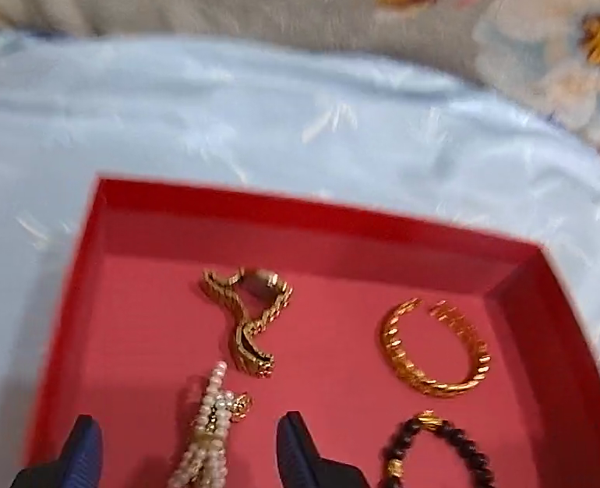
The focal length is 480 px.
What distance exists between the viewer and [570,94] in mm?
416

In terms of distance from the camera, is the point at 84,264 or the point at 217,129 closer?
the point at 84,264

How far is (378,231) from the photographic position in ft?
0.773

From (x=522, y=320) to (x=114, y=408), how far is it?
0.226m

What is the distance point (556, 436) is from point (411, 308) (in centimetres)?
10.9

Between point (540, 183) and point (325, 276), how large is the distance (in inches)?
9.16

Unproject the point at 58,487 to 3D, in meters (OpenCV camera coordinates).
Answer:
(-0.044, 0.046, 0.073)

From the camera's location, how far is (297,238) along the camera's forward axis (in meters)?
0.231

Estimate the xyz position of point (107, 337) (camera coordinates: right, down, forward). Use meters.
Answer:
(-0.081, 0.040, 0.190)

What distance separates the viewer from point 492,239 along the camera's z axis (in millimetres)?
249

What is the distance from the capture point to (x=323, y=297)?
242mm

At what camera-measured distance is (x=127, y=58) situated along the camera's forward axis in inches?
13.24

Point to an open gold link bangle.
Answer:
(436, 347)

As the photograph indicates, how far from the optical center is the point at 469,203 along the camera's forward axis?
1.085 ft

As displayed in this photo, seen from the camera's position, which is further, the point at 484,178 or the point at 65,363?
the point at 484,178

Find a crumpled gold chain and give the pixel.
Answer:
(249, 316)

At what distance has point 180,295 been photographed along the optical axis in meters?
0.217

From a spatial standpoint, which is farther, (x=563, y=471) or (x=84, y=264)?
(x=563, y=471)

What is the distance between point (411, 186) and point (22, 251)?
0.805 ft

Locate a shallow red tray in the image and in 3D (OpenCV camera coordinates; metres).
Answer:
[343,230], at (0.021, -0.007, 0.232)

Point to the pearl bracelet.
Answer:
(199, 472)
